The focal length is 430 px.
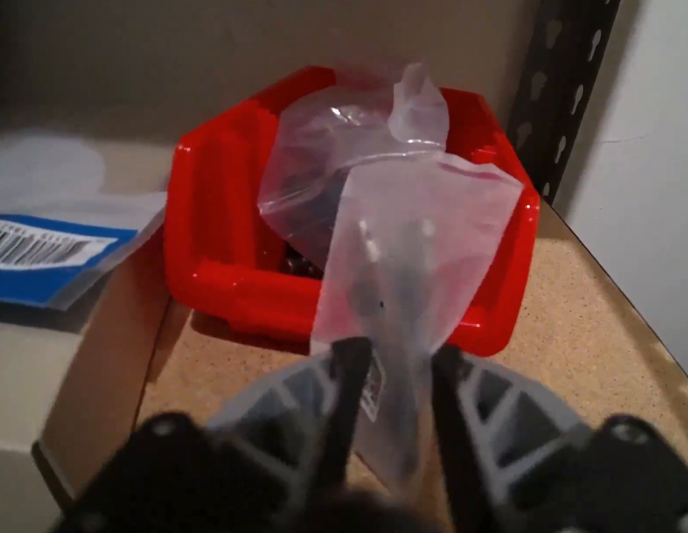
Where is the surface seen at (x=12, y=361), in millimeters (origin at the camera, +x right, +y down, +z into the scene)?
(-70, 20, 85)

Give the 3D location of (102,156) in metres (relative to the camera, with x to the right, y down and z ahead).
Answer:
(-0.101, -0.044, 0.174)

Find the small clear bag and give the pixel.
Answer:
[396, 283]

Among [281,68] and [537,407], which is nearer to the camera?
[537,407]

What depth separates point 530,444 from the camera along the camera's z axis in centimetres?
7.6

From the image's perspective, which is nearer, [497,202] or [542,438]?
[542,438]

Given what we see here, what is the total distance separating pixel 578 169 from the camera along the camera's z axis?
1.096ft

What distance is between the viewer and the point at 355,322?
127 millimetres

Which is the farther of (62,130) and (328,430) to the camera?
(62,130)

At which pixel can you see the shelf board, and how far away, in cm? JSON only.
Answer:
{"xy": [588, 318], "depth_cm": 18.7}

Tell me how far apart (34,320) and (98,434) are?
0.03 m

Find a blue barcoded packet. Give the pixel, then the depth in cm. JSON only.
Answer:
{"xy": [5, 254], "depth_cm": 9.8}

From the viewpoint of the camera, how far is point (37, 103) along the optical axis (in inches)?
12.32

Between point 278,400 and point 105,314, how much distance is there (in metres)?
0.05

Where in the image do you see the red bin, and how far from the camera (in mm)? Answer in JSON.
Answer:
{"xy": [229, 226], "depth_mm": 139}

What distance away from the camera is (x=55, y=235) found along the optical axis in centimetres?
11.0

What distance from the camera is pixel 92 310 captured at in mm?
101

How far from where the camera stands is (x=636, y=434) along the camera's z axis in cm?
7.1

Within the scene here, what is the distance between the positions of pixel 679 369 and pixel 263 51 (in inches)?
12.30

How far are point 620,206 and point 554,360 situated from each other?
0.27m

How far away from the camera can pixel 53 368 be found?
0.09m
